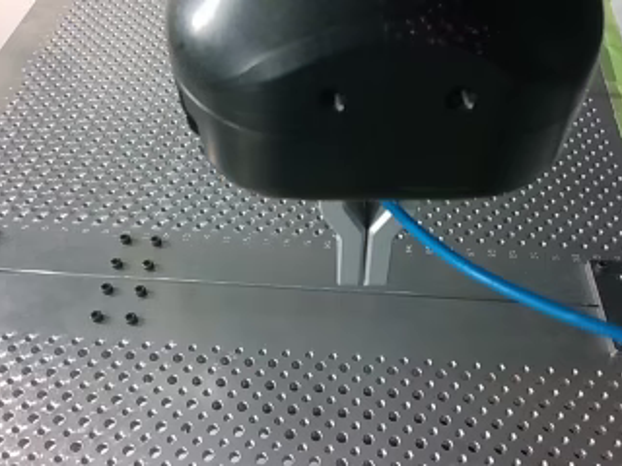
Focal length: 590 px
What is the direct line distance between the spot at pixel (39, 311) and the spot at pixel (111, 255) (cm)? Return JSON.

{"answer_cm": 8.1}

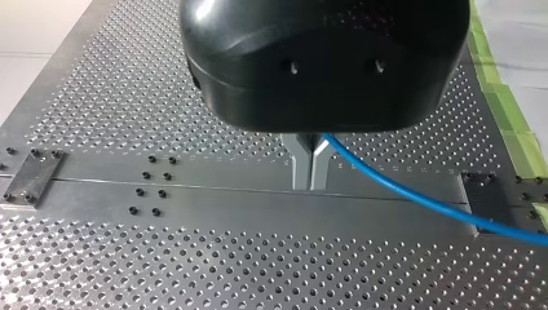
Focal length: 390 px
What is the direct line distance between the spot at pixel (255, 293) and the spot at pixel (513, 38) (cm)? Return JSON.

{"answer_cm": 74.7}

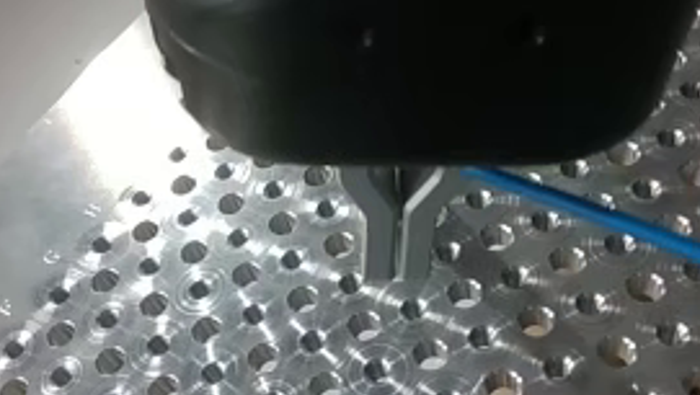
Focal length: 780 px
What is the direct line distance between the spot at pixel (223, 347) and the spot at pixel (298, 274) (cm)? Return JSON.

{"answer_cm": 2.9}

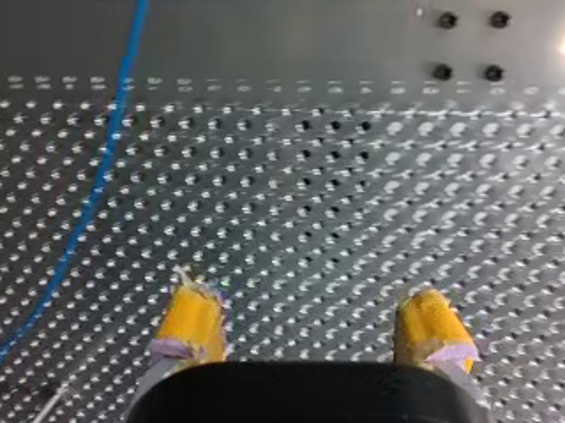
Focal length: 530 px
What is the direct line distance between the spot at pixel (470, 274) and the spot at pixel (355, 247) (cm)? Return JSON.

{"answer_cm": 8.3}

